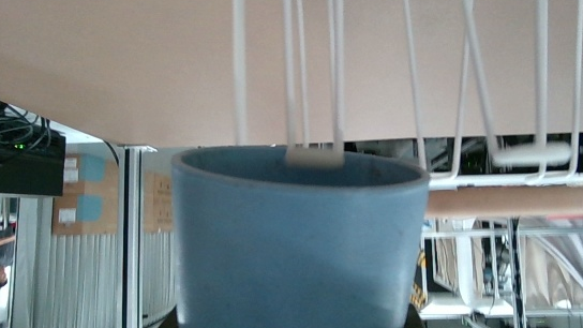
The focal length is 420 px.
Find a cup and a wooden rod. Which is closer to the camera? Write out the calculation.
Cup: pixel (302, 280), depth ≈ 9.6 cm
Wooden rod: pixel (542, 199), depth ≈ 18.3 cm
Compare the depths: 9.6 < 18.3
Answer: cup
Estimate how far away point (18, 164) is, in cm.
69.2
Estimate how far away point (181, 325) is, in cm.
12.0
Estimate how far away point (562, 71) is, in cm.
50.1
